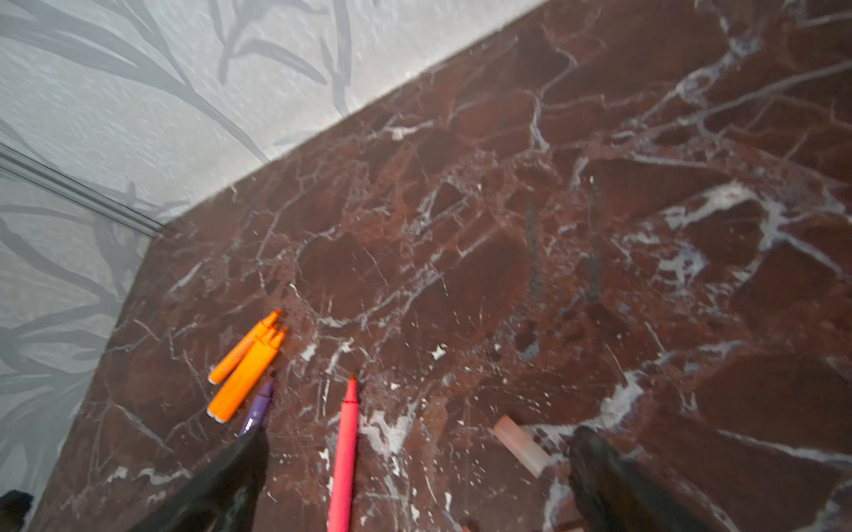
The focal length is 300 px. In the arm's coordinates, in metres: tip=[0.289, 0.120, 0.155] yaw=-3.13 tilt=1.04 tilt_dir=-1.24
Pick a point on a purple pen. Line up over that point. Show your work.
Purple pen: at (262, 401)
Where the gripper would land: (512, 439)
Gap right in the image ≈ -0.259 m
Gap up in the image ≈ 0.037 m
Image right, in the arm's axes = (cos(yaw), sin(yaw)) = (cos(-3.13), sin(-3.13)) = (-1.000, -0.012)
Image up, in the arm's axes = (-sin(yaw), cos(yaw)) = (0.012, -1.000)
Move = gap right × image right + gap up × image up = -0.259 × (-1.000, -0.012) + 0.037 × (0.012, -1.000) = (0.259, -0.034) m
New position = tip + move = (0.289, 0.120) + (0.259, -0.034) = (0.548, 0.086) m
Length of the move = √(0.259² + (-0.034)²) = 0.261 m
Lined up before moving (within 0.02 m)? 0.261 ≥ 0.02, so no
